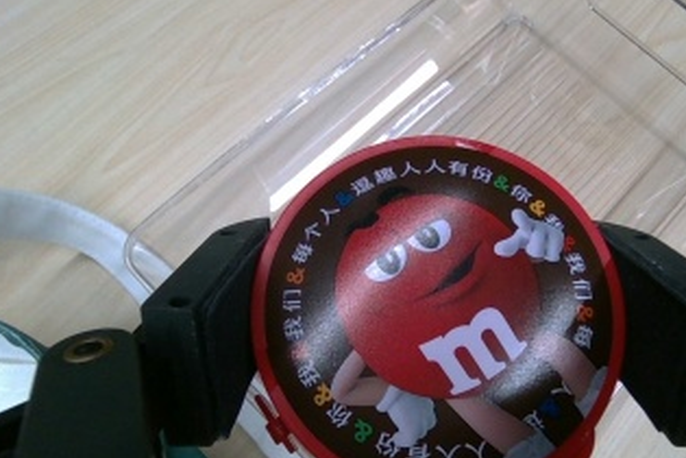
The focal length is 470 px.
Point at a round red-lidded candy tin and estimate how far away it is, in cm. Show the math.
Location: (438, 297)
Edges: (253, 321), (621, 321)
Size in the image = 621 - 253 = 368 px
Actual size ≈ 5.6 cm
Distance = focal length × actual size / size in the image = 470 × 5.6 / 368 = 7.2 cm
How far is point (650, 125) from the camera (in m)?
0.281
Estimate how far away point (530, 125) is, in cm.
27.6
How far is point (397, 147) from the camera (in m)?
0.076
